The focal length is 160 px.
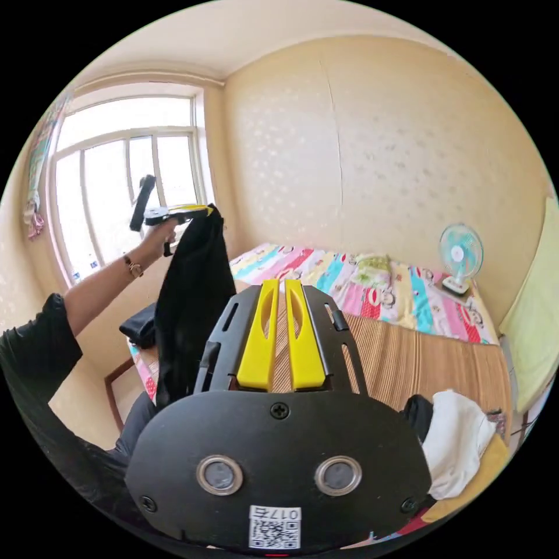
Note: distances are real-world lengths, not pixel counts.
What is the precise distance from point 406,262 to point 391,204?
498 mm

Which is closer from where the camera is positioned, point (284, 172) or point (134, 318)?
point (134, 318)

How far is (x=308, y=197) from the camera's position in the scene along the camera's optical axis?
1378mm

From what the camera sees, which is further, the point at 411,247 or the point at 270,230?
the point at 270,230

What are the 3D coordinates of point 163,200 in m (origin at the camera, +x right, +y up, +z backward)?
(-1.289, 0.964, -1.390)

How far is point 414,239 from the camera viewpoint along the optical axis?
39.68 inches

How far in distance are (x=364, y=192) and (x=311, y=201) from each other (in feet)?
1.602

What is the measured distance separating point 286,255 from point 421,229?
1193 mm

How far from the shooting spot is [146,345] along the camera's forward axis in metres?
0.667

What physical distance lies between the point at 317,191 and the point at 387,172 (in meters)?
0.629

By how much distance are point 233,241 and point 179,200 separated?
86.3 centimetres

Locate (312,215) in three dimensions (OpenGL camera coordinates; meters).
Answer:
(0.307, 0.676, -1.447)

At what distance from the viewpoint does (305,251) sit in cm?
155.3

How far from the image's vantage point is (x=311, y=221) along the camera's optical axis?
1.485 metres

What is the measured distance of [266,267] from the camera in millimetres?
1357

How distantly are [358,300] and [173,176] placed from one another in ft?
7.276

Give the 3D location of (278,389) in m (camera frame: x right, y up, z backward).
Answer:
(-0.006, -0.353, -0.502)

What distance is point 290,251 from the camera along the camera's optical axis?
1590mm

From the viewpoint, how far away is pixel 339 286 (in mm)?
1017

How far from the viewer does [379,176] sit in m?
0.946

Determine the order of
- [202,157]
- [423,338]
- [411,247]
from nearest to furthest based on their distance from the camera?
[423,338] < [411,247] < [202,157]

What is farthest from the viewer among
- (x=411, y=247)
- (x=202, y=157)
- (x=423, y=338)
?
(x=202, y=157)
